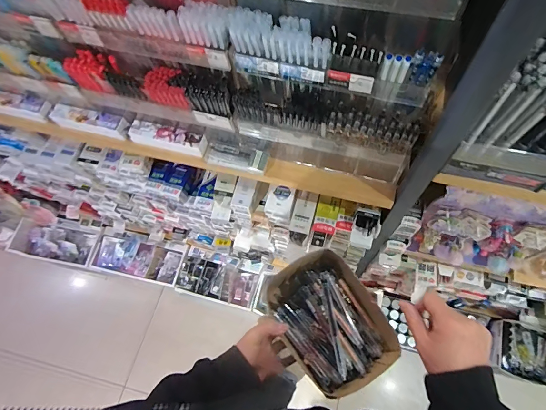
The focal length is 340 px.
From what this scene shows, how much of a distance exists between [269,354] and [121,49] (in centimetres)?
53.7

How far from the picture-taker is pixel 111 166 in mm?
831

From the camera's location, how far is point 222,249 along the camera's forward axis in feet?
4.02

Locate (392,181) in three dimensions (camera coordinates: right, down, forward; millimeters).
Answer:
(214, -42, 599)

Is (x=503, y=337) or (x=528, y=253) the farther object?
(x=503, y=337)

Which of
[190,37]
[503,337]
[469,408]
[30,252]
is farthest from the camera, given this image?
[30,252]

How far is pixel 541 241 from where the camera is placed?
2.033 feet

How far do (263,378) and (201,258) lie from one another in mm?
1001

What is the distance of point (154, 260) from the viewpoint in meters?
1.44

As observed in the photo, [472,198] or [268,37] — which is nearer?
[268,37]

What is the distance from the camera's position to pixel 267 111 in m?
0.54

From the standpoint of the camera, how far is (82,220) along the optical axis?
4.799 feet

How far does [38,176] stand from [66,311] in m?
1.31

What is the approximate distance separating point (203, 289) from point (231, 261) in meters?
0.15

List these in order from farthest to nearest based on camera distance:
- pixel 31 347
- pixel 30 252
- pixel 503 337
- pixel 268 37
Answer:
pixel 31 347, pixel 30 252, pixel 503 337, pixel 268 37

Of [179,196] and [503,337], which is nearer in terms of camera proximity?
[179,196]

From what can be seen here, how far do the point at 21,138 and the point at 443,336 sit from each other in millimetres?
962

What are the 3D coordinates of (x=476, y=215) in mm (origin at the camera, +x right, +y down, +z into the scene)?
(401, 20, 649)

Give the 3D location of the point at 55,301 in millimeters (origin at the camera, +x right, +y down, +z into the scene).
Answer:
(-1182, 528, 1984)

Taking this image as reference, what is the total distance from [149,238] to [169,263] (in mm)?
134

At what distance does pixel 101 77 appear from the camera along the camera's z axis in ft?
1.96

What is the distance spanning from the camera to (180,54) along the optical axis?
53.8cm

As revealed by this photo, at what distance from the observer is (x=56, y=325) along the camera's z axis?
1.98 m
